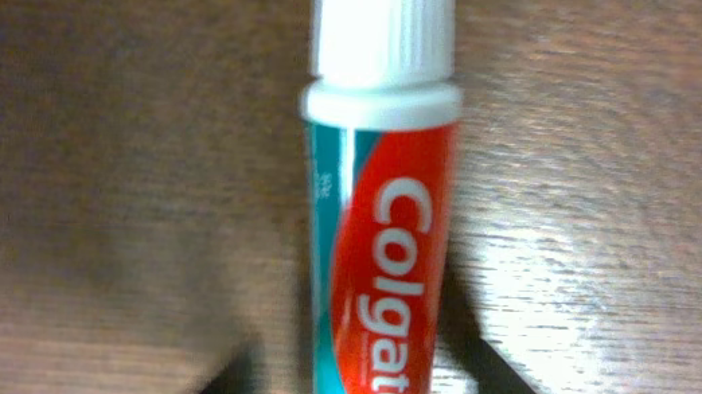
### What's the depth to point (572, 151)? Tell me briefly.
7.9 centimeters.

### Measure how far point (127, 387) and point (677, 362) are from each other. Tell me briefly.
12.6 centimeters

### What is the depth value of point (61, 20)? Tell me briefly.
That's 7.1 centimeters.

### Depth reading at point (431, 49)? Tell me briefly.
It's about 5.6 centimeters away.

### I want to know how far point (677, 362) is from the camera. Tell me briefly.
Depth: 9.7 centimeters.

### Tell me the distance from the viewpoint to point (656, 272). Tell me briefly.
Close to 8.8 centimeters.

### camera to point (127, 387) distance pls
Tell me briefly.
Estimated at 10.0 centimeters.

